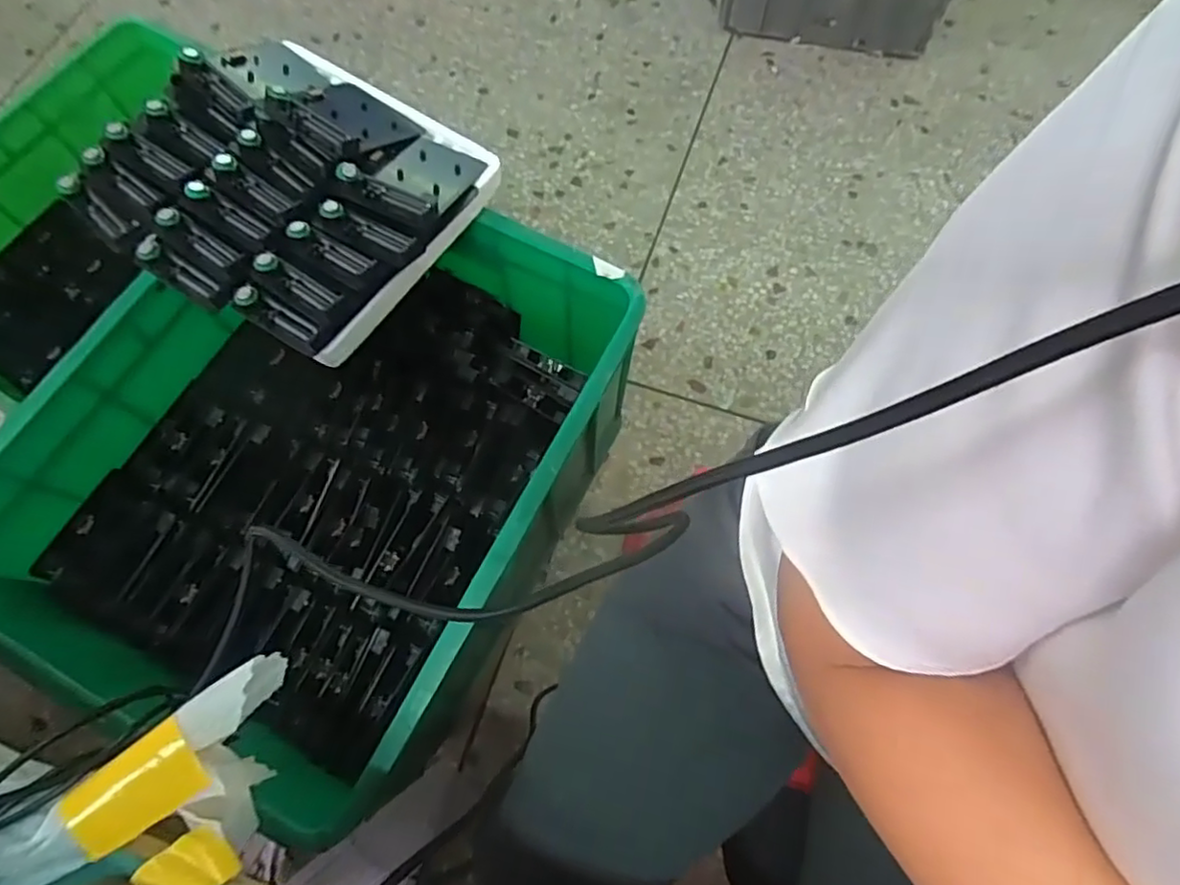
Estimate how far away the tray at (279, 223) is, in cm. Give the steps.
Endpoints: (106, 124), (406, 291)
Real span ≈ 35.2 cm
Span in the image = √((406 - 106)² + (291 - 124)²) = 343 px
Focal length ≈ 640 px
Distance from the camera = focal length · real span / span in the image = 640 · 35.2 / 343 = 65.7 cm
